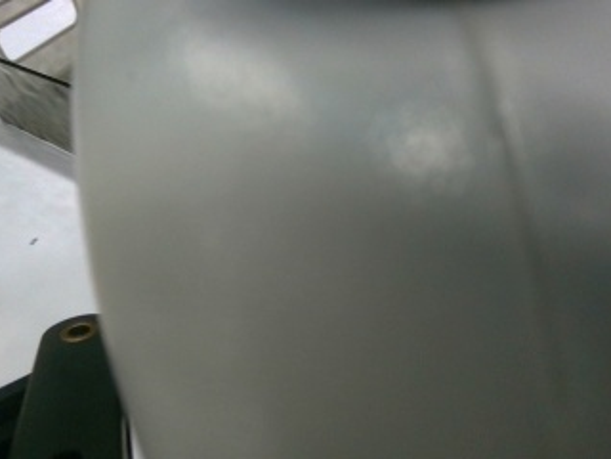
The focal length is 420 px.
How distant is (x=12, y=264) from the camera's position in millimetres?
251

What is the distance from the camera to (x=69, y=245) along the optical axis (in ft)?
0.862

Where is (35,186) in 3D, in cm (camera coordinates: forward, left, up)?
(29.0, 20.1, 3.2)

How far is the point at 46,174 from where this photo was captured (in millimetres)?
298

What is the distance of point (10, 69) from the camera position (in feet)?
0.834

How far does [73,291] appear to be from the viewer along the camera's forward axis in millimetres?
243

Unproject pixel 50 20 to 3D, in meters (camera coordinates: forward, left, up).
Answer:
(0.428, 0.279, 0.230)

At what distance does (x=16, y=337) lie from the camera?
0.224m

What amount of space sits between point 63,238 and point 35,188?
0.057 meters

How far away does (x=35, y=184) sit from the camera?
29.1cm

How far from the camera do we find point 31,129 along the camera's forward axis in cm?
31.0

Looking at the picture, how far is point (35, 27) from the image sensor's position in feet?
1.371

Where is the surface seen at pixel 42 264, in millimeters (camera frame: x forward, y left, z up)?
(253, 170, -23)
